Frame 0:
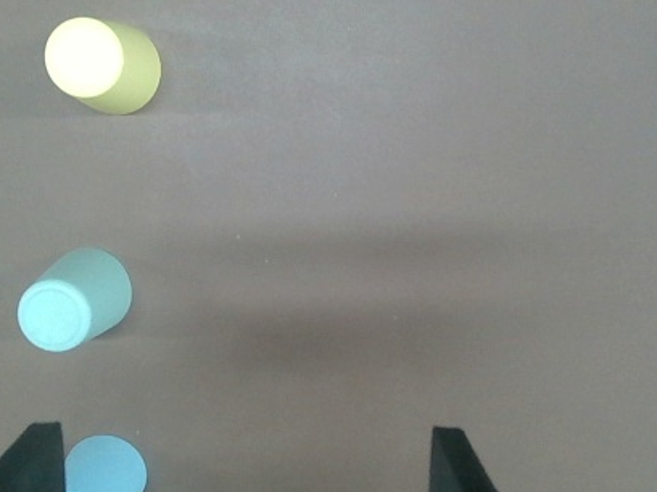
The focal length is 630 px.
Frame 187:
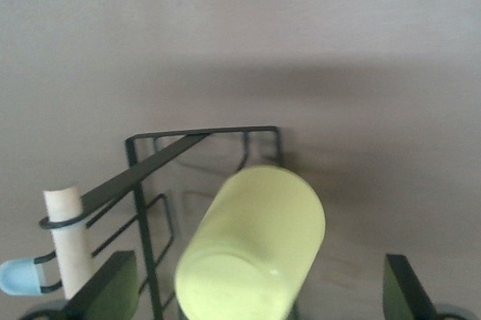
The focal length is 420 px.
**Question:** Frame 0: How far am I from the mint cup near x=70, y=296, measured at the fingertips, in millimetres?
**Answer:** about 341 mm

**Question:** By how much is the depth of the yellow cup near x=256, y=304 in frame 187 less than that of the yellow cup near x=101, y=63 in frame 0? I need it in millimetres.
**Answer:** 246 mm

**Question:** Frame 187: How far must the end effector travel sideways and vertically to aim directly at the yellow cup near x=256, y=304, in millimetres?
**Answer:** left by 6 mm; down by 35 mm

